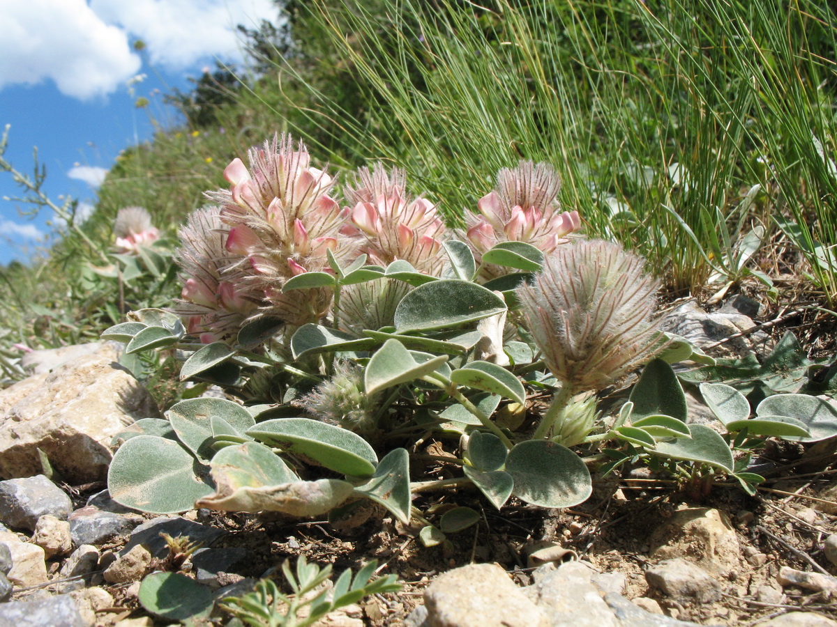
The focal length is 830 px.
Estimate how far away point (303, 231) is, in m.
0.24
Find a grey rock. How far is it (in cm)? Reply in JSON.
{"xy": [173, 531], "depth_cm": 24.7}
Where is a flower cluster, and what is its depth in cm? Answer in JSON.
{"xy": [283, 226], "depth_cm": 24.2}
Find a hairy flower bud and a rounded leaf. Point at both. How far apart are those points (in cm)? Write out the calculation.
Hairy flower bud: pixel (591, 313), depth ≈ 21.0 cm
Rounded leaf: pixel (319, 443), depth ≈ 19.8 cm
Gap in the image plane ≈ 7.4 cm
Depth gap = 21.0 - 19.8 = 1.2 cm
Straight-line distance = sqrt(gap in the image plane^2 + depth gap^2) = sqrt(7.4^2 + 1.2^2) = 7.5 cm
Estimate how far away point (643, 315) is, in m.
0.21
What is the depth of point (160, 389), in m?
0.33
